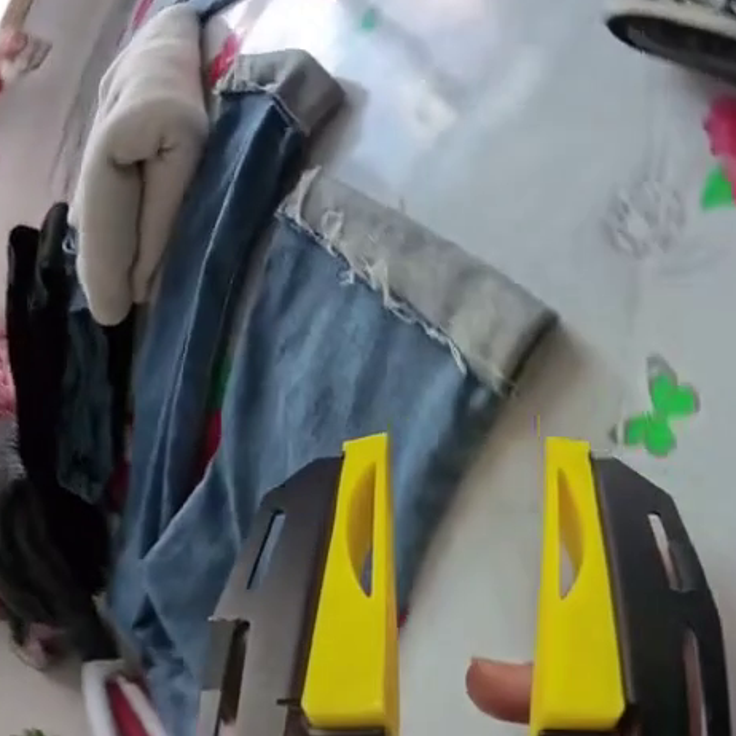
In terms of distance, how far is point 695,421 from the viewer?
0.13 metres

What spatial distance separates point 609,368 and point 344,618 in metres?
0.14

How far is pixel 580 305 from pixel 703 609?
13.1 cm

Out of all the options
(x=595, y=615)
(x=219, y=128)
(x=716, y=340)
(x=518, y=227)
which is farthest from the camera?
(x=219, y=128)

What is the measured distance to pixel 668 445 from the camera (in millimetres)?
134

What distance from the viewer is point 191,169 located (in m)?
0.42

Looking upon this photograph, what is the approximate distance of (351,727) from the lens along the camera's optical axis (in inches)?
2.10

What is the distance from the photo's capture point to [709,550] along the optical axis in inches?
4.60

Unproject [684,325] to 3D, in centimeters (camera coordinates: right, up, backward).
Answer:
(11.1, 1.9, -13.6)

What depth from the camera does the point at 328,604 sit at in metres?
0.07

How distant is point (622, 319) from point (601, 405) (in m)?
0.03

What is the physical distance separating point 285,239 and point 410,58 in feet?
0.45

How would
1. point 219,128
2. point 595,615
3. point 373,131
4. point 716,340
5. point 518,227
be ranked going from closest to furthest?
point 595,615
point 716,340
point 518,227
point 373,131
point 219,128

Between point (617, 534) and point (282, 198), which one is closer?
point (617, 534)

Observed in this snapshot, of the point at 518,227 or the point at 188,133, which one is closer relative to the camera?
the point at 518,227

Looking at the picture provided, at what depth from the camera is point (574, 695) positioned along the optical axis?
0.163 ft

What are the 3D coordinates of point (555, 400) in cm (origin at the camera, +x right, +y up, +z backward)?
(7.4, -1.1, -16.9)

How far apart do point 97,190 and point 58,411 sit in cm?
32.3

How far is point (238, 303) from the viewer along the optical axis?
1.165ft

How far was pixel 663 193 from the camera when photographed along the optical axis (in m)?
0.14

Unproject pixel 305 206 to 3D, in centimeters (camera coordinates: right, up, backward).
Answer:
(-3.9, 9.7, -26.6)
